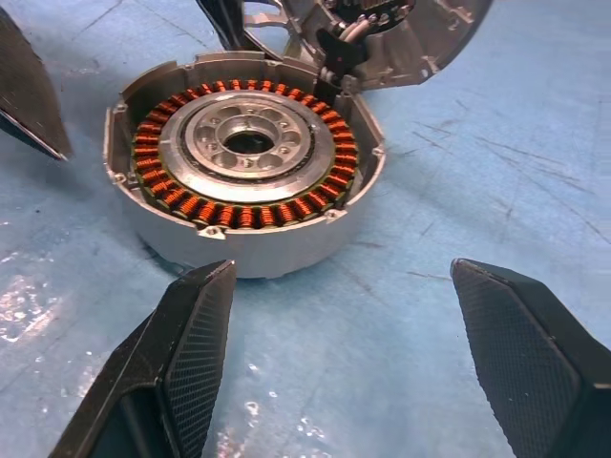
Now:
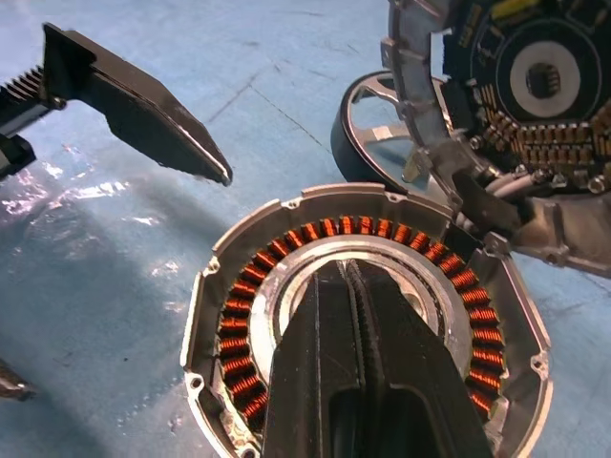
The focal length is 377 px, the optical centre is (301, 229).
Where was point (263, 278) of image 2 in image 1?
[166, 119]
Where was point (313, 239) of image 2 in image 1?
[208, 93]
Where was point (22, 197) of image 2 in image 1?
out of view
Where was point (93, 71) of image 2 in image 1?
out of view
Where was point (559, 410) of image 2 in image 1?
[400, 211]
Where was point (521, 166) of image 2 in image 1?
[361, 15]
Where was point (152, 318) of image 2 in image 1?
[60, 179]
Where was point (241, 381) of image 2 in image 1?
[158, 184]
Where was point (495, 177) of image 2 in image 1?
[345, 28]
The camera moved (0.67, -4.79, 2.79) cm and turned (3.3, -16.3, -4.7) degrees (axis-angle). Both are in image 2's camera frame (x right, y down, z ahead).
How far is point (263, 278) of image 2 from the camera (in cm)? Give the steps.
Match in image 1: (166, 119)
Lens distortion: small
With the camera's turn undone = (166, 119) rotated by (-3.3, 16.3, 4.7) degrees = (287, 142)
Shift in y = 142 - 278 = -136 px
Pixels from centre = 142 - 229 = -87 px
Depth = (focal length * move down - pixels from centre * move ahead) / shift = (377 * (-4.79) - (-87) * 2.79) / (-136) = (-1805.83 - (-242.73)) / (-136) = -1563.1 / (-136) = 11.5 cm
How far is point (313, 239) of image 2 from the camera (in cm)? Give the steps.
Match in image 1: (208, 93)
Lens distortion: small
With the camera's turn undone = (208, 93) rotated by (-3.3, 16.3, 4.7) degrees = (328, 118)
Shift in y = 118 - 239 = -121 px
Pixels from centre = 118 - 229 = -111 px
Depth = (focal length * move down - pixels from centre * move ahead) / shift = (377 * (-4.79) - (-111) * 2.79) / (-121) = (-1805.83 - (-309.69)) / (-121) = -1496.14 / (-121) = 12.4 cm
